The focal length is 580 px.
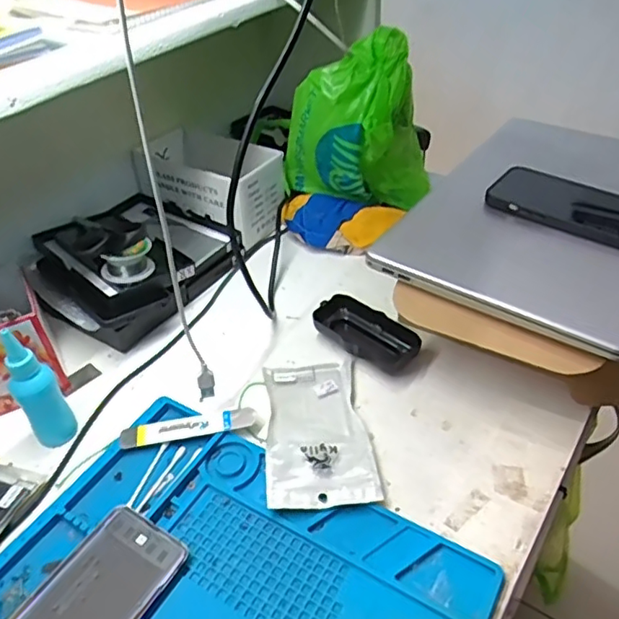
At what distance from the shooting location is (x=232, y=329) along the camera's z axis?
23.83 inches

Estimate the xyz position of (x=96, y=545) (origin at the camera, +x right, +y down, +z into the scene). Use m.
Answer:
(-0.155, 0.172, 0.420)

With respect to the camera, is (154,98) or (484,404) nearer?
(484,404)

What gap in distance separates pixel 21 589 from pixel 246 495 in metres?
0.171

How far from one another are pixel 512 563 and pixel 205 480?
23.9 centimetres

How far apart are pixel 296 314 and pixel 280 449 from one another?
187mm

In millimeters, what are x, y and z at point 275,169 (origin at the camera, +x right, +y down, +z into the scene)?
(-43, -177, 727)

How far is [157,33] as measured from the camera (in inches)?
20.20

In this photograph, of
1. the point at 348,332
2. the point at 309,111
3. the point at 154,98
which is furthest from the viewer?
the point at 154,98

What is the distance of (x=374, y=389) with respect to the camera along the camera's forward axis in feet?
1.763

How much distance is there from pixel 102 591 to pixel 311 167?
52.9 cm

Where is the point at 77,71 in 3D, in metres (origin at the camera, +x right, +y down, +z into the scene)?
(-0.181, -0.185, 0.449)

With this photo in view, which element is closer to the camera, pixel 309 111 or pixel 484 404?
pixel 484 404

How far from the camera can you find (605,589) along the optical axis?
108.5 cm

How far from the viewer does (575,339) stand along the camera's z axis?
45.3 centimetres

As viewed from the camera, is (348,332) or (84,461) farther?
(348,332)

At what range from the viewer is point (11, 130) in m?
0.609

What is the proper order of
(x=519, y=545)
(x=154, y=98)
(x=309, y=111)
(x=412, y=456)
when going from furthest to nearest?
(x=154, y=98) → (x=309, y=111) → (x=412, y=456) → (x=519, y=545)

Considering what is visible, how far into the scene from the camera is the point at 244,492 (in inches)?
18.03

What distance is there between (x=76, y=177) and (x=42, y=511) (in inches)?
15.87

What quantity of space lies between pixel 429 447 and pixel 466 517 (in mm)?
67

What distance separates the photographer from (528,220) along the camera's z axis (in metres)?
0.565

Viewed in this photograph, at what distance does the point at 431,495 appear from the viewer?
0.451m
